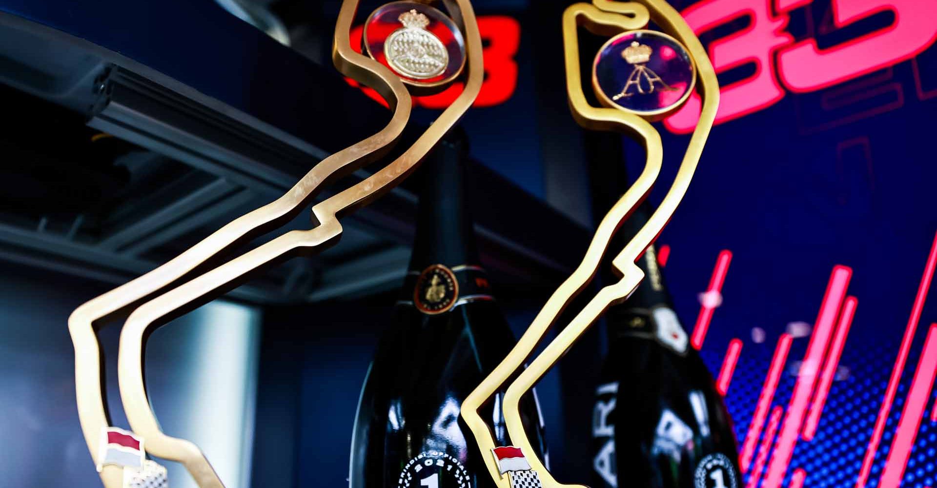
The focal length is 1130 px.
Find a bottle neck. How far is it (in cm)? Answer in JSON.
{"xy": [445, 236], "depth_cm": 92.8}
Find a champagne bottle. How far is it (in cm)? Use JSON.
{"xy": [657, 397], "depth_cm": 102.0}
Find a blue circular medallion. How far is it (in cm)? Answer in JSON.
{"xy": [644, 73], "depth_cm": 88.5}
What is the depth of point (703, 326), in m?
1.189
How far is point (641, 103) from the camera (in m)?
0.881
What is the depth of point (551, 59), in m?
1.363
